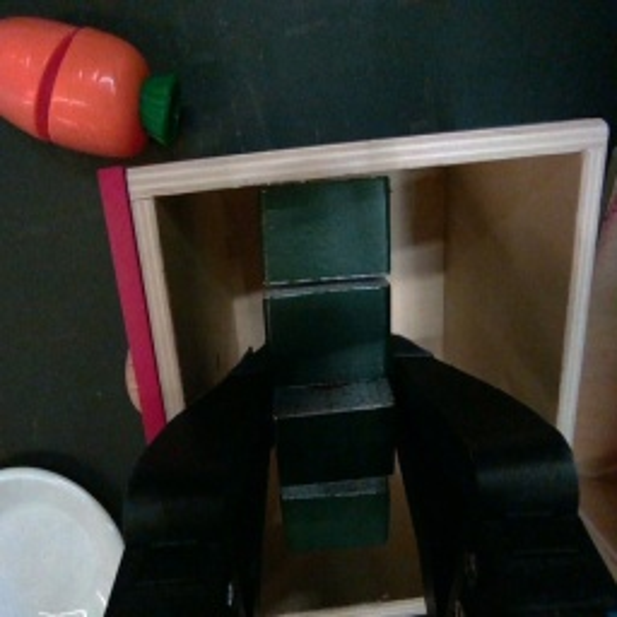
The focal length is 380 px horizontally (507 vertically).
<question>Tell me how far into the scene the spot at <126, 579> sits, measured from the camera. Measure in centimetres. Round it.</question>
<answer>7 cm</answer>
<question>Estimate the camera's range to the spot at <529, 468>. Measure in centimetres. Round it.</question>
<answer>7 cm</answer>
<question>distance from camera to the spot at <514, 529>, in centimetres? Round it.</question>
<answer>7 cm</answer>
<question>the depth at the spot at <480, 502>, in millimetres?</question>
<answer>72 mm</answer>
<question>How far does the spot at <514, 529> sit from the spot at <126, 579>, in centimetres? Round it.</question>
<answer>7 cm</answer>
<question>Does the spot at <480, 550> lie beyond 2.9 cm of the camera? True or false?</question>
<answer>true</answer>
